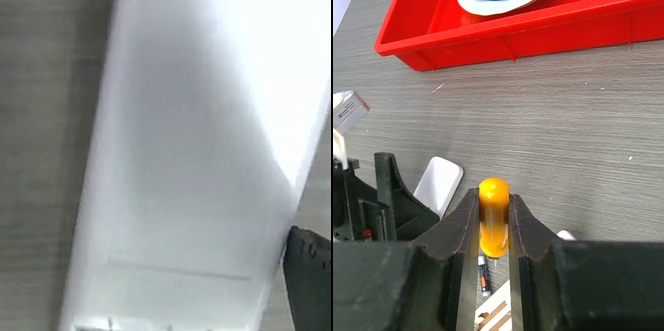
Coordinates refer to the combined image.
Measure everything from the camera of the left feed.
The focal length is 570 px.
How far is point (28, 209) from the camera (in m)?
0.151
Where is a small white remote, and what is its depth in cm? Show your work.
Pixel: (209, 142)
Endpoints: (90, 148), (303, 186)
Span in the image = sqrt((303 - 90)^2 + (186 - 148)^2) = 216 px
Physical span: about 5.3 cm
Distance from the camera = focal length * physical span / span in the image = 570 * 5.3 / 216 = 14.0 cm
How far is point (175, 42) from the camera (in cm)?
12.3
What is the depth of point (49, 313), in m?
0.164
